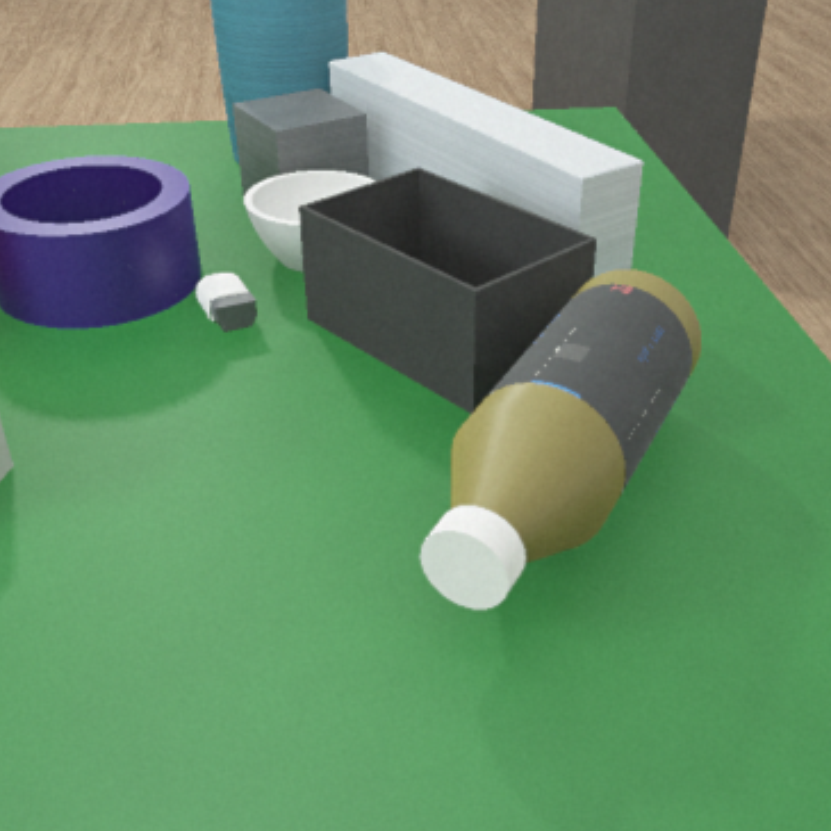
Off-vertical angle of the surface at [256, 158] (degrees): 0
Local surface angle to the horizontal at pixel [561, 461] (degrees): 44
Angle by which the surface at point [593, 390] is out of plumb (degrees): 65
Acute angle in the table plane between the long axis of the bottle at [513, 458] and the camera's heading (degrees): 28
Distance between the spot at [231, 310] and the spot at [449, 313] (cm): 12.2
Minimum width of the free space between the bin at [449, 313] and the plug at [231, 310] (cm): 2.4
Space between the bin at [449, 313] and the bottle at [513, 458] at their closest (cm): 0.6
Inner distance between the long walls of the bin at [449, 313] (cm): 7.0
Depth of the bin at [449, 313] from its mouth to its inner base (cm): 5.6
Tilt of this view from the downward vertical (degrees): 56
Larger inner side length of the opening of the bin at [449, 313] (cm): 11.1
